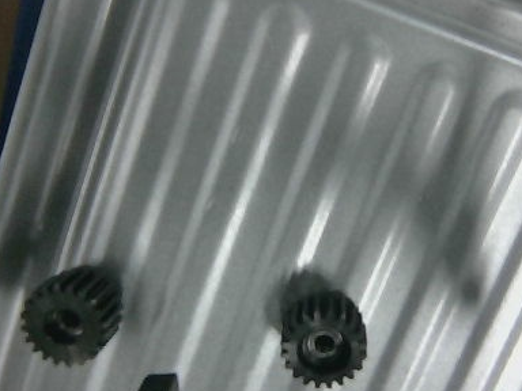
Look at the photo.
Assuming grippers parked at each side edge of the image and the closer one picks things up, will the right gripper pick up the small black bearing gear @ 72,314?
no
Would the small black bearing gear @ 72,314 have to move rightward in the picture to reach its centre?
yes
